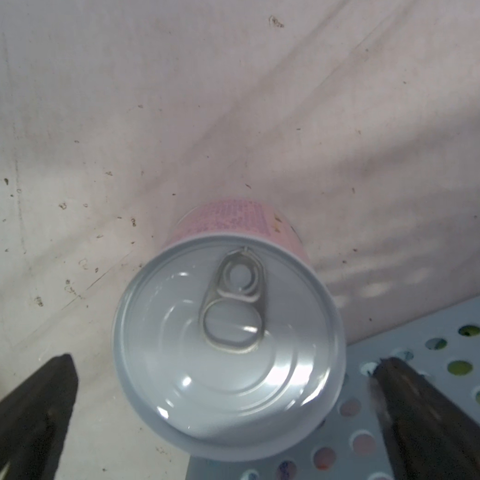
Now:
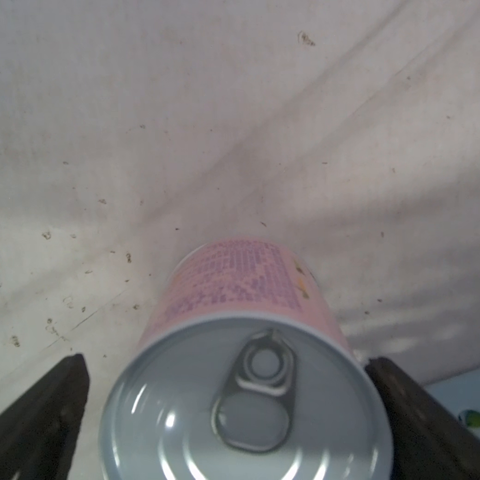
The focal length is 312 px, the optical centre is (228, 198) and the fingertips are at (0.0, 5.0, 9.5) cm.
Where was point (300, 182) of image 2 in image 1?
[278, 147]
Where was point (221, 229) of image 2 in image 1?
[212, 192]
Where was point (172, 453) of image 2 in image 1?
[170, 355]
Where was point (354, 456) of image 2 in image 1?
[317, 344]
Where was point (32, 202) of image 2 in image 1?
[49, 177]
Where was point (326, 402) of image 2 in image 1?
[291, 304]
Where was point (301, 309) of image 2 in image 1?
[269, 234]
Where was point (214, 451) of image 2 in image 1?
[204, 352]
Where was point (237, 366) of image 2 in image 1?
[217, 280]
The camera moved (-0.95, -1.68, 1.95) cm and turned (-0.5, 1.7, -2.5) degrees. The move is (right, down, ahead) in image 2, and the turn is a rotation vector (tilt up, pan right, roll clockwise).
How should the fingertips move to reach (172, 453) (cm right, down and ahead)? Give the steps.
Match in image 1: (170, 355)
Lens distortion: small
Without the rotation = (170, 355) rotated by (0.5, -1.7, 2.5) degrees = (154, 350)
Shift in y = 350 - 453 = -103 px
Pixels from centre = 350 - 198 = 152 px
Depth = (focal length * move down - pixels from centre * move ahead) / shift = (312 * (-1.68) - 152 * 1.95) / (-103) = (-524.16 - 296.4) / (-103) = -820.56 / (-103) = 8.0 cm
Right of the camera ≈ -1.4 cm
Down from the camera ≈ 6.1 cm
Offset = (right, down, depth) - fingertips = (-1.4, 6.1, 8.0) - (0.0, 5.0, 9.5) = (-1.4, 1.1, -1.5) cm
Would the fingertips close on that exact spot? yes
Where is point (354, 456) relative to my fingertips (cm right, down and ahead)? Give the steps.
Match in image 1: (317, 344)
Lens distortion: small
Without the rotation = (317, 344) rotated by (0.5, -1.7, 2.5) degrees = (300, 343)
Shift in y = 343 - 456 = -113 px
Pixels from centre = 343 - 198 = 145 px
Depth = (focal length * move down - pixels from centre * move ahead) / shift = (312 * (-1.68) - 145 * 1.95) / (-113) = (-524.16 - 282.75) / (-113) = -806.91 / (-113) = 7.1 cm
Right of the camera ≈ 2.9 cm
Down from the camera ≈ 5.5 cm
Offset = (right, down, depth) - fingertips = (2.9, 5.5, 7.1) - (0.0, 5.0, 9.5) = (2.9, 0.5, -2.4) cm
Would the fingertips close on that exact spot? maybe
